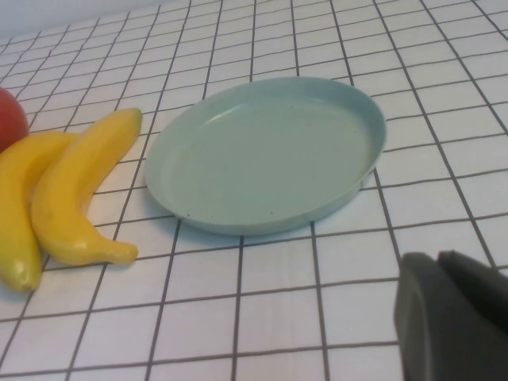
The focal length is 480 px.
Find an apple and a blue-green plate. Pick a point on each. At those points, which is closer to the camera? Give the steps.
Apple: at (13, 118), depth: about 44.8 cm
Blue-green plate: at (265, 156), depth: about 40.6 cm
Compare the depths: 40.6 < 44.8
Closer: blue-green plate
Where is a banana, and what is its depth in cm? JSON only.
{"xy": [67, 236], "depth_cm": 33.8}
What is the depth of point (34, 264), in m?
0.34
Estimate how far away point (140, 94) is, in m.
0.55
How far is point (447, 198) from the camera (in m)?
0.33
